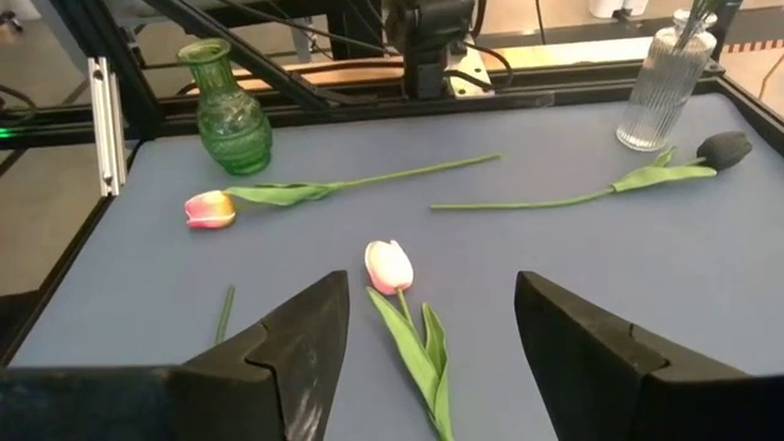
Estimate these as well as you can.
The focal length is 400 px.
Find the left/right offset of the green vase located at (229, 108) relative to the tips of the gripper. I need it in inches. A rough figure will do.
left: 7
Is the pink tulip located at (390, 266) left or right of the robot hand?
left
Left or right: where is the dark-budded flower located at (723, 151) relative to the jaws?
right
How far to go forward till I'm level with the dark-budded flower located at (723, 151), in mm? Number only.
294
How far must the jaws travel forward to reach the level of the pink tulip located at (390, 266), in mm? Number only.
192
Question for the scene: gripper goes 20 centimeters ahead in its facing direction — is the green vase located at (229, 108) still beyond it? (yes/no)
Yes.
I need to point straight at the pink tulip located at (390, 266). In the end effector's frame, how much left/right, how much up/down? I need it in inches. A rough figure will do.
left: 1, down: 4
